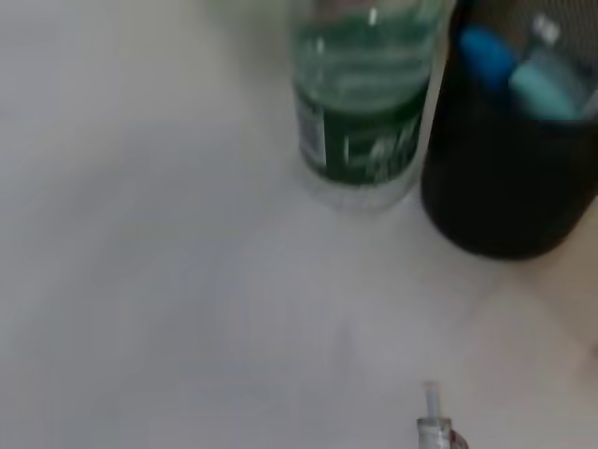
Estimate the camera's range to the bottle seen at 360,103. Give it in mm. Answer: 230 millimetres
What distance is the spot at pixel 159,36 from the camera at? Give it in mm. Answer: 352 millimetres
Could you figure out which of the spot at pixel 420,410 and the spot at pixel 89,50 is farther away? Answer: the spot at pixel 89,50
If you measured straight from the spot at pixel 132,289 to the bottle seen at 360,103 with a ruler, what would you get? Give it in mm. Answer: 143 millimetres
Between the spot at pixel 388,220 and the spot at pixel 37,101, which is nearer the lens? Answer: the spot at pixel 388,220
